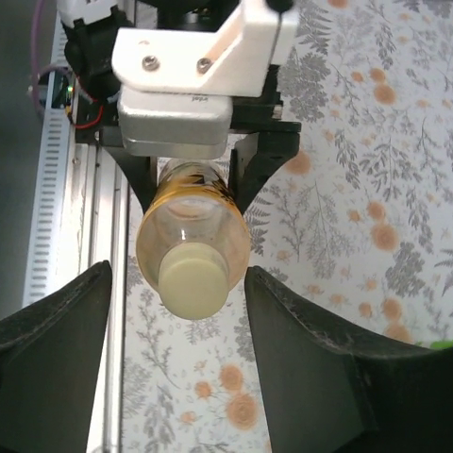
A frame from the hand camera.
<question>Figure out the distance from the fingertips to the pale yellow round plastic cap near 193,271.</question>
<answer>0.7 centimeters</answer>
